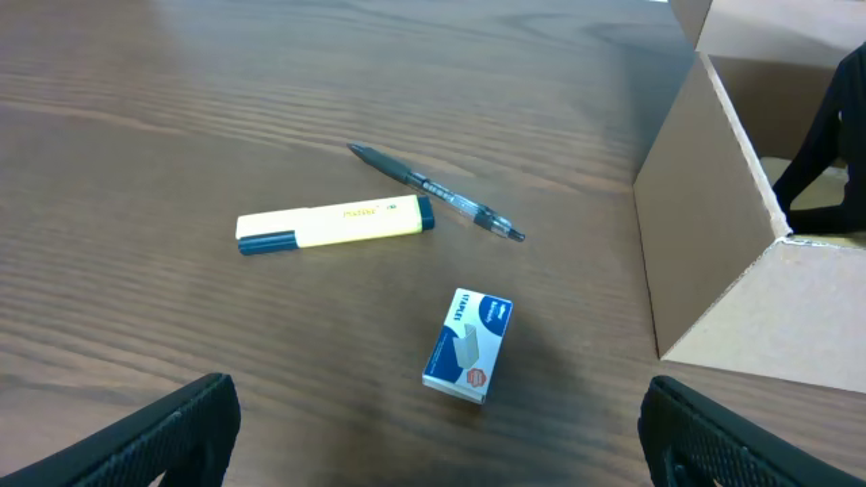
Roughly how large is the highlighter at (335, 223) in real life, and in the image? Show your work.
Physical size ≈ 11.6 cm
Edges: (236, 236), (432, 211)
Apparent size = √((432 − 236)² + (236 − 211)²) = 198 px
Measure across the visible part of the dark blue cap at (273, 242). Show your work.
Physical size ≈ 3.2 cm
Edges: (238, 247), (295, 239)
Apparent size = √((295 − 238)² + (247 − 239)²) = 58 px
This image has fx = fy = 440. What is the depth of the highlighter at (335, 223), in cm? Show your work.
Distance = focal length × physical size ÷ apparent size = 440 × 11.6 ÷ 198 = 25.8 cm
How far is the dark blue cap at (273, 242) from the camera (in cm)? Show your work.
Distance = focal length × physical size ÷ apparent size = 440 × 3.2 ÷ 58 = 24.3 cm
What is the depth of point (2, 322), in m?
0.232
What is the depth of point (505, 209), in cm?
29.2
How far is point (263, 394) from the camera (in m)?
0.211
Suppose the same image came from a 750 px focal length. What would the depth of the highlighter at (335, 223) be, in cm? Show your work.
Distance = focal length × physical size ÷ apparent size = 750 × 11.6 ÷ 198 = 43.9 cm
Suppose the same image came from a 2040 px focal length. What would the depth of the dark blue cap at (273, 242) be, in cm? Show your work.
Distance = focal length × physical size ÷ apparent size = 2040 × 3.2 ÷ 58 = 112.6 cm
